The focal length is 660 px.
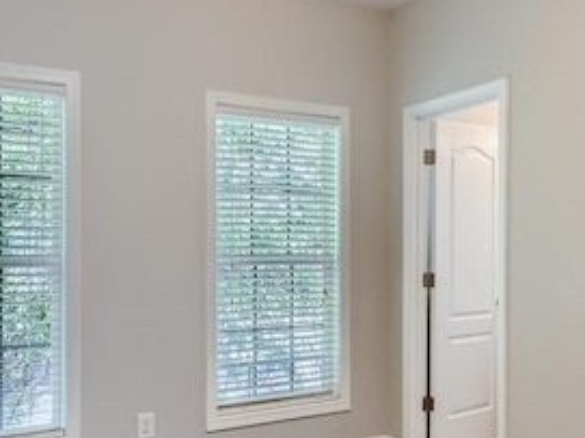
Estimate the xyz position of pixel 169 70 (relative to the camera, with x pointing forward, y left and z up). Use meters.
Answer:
(3.48, 0.62, 0.76)

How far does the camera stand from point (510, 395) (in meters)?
3.11

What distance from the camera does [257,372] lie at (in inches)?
145

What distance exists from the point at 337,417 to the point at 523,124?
2.00 metres

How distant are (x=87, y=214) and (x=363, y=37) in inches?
77.1

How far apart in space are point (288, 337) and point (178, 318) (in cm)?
69

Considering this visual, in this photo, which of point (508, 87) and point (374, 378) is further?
point (374, 378)

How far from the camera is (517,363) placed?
3078mm

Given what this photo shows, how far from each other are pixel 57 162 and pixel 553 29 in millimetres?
2382

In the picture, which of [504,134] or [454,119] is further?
[454,119]

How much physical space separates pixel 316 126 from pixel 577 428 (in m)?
2.15

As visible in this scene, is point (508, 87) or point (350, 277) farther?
point (350, 277)

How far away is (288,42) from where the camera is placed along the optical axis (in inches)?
150

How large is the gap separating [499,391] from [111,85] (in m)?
2.43

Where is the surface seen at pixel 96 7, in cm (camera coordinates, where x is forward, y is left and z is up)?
(332, 93, 102)

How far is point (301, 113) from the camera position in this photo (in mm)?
3826

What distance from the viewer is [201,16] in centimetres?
357

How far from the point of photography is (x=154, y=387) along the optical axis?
11.1 feet

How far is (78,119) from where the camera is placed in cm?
324

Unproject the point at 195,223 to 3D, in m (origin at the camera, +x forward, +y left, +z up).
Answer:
(3.50, 0.50, -0.03)

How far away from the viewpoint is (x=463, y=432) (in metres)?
4.00
